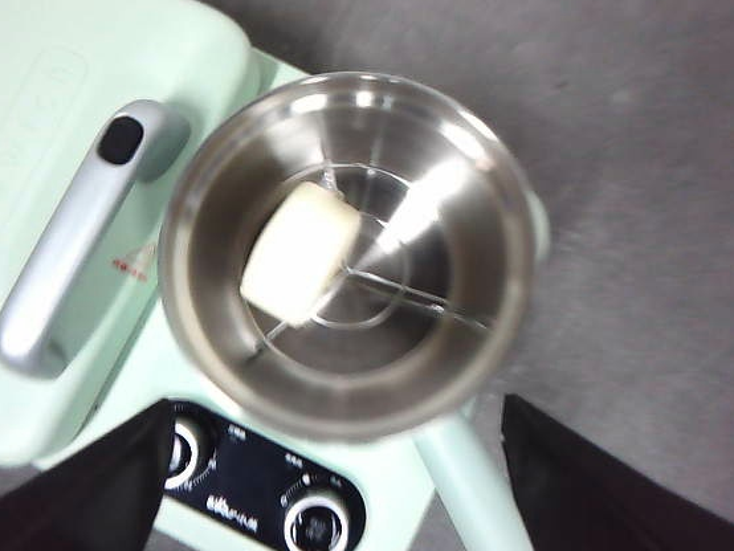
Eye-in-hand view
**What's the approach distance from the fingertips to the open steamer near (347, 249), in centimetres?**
15

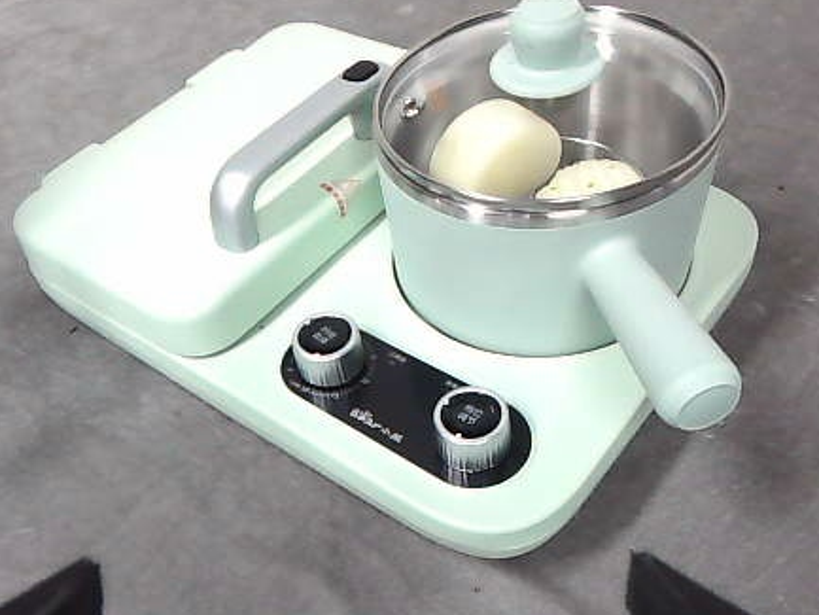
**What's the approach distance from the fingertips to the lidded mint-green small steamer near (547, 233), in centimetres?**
24

